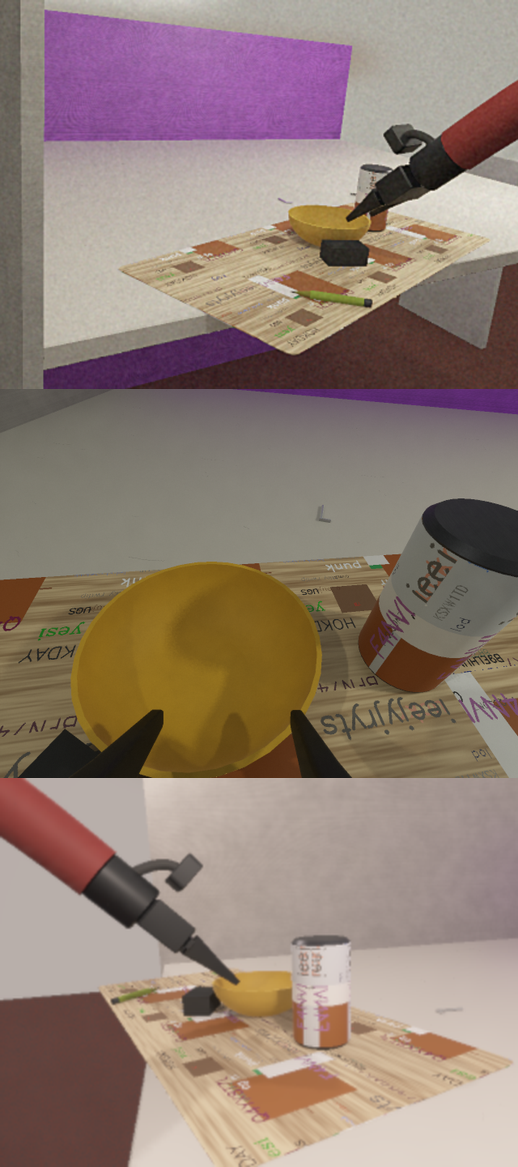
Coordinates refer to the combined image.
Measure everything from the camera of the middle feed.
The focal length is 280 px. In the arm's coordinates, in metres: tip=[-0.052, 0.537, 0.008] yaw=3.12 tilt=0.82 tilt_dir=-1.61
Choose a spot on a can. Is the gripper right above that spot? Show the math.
Can: at (444, 594)
Spot straight below the gripper: (229, 745)
Error right in the image ≈ 0.107 m
Error up in the image ≈ 0.047 m
Image right, in the arm's axes = (cos(yaw), sin(yaw)) = (cos(3.12), sin(3.12)) = (-1.000, 0.022)
Image up, in the arm's axes = (-sin(yaw), cos(yaw)) = (-0.022, -1.000)
Move = error right * image right + error up * image up = 0.107 * (-1.000, 0.022) + 0.047 * (-0.022, -1.000) = (-0.108, -0.045) m
Target = tip + move = (-0.052, 0.537) + (-0.108, -0.045) = (-0.160, 0.492) m
Distance to move = sqrt((-0.108)^2 + (-0.045)^2) = 0.117 m
Lined up (within 0.02 m)? 0.117 >= 0.02, so no
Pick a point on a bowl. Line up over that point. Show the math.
Bowl: at (198, 667)
Spot straight below the gripper: (229, 745)
Error right in the image ≈ -0.027 m
Error up in the image ≈ 0.053 m
Image right, in the arm's axes = (cos(yaw), sin(yaw)) = (cos(3.12), sin(3.12)) = (-1.000, 0.022)
Image up, in the arm's axes = (-sin(yaw), cos(yaw)) = (-0.022, -1.000)
Move = error right * image right + error up * image up = -0.027 * (-1.000, 0.022) + 0.053 * (-0.022, -1.000) = (0.026, -0.054) m
Target = tip + move = (-0.052, 0.537) + (0.026, -0.054) = (-0.026, 0.483) m
Distance to move = sqrt(0.026^2 + (-0.054)^2) = 0.060 m
Lined up to begin with (within 0.02 m)? 0.060 >= 0.02, so no
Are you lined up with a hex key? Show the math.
Hex key: at (321, 515)
Spot straight below the gripper: (229, 745)
Error right in the image ≈ 0.103 m
Error up in the image ≈ 0.276 m
Image right, in the arm's axes = (cos(yaw), sin(yaw)) = (cos(3.12), sin(3.12)) = (-1.000, 0.022)
Image up, in the arm's axes = (-sin(yaw), cos(yaw)) = (-0.022, -1.000)
Move = error right * image right + error up * image up = 0.103 * (-1.000, 0.022) + 0.276 * (-0.022, -1.000) = (-0.109, -0.274) m
Target = tip + move = (-0.052, 0.537) + (-0.109, -0.274) = (-0.161, 0.263) m
Distance to move = sqrt((-0.109)^2 + (-0.274)^2) = 0.295 m
Lined up (within 0.02 m)? 0.295 >= 0.02, so no
